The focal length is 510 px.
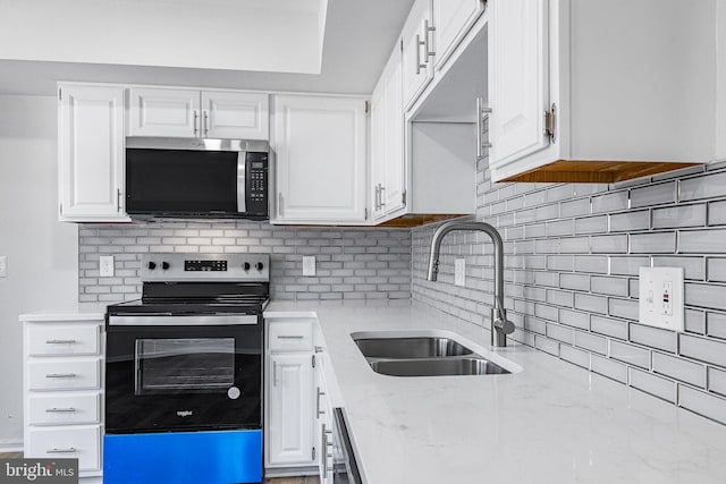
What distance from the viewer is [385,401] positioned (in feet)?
3.39

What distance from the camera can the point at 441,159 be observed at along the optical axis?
2035 mm

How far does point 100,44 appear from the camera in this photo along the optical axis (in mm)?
2521

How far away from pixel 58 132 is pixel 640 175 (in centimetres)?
296

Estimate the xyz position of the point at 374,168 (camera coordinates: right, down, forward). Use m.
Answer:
(0.06, -0.40, 2.75)

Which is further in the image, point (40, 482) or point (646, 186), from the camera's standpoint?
point (40, 482)

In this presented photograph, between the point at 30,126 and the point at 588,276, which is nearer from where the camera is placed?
the point at 588,276

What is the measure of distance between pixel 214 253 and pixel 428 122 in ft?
5.38

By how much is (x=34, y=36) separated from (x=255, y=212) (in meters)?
1.34

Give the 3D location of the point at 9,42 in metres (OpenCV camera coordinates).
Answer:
(-1.70, -0.96, 2.44)

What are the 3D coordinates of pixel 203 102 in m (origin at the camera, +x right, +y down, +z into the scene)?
(-0.88, -0.77, 2.81)

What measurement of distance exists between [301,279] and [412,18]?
1.78 metres

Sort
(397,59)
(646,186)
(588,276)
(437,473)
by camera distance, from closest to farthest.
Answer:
(437,473) → (646,186) → (588,276) → (397,59)

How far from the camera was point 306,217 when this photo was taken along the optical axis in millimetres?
2895

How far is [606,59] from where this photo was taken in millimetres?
822

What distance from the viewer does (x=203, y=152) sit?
2.68 m

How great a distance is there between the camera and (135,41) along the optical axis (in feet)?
8.41

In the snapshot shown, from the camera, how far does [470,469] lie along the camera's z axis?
70 centimetres

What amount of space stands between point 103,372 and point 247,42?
70.9 inches

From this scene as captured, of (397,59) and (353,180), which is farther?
(353,180)

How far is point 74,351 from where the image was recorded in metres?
2.47

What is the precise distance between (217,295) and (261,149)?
940 mm

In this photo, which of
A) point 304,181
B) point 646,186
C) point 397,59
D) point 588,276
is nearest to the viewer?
point 646,186
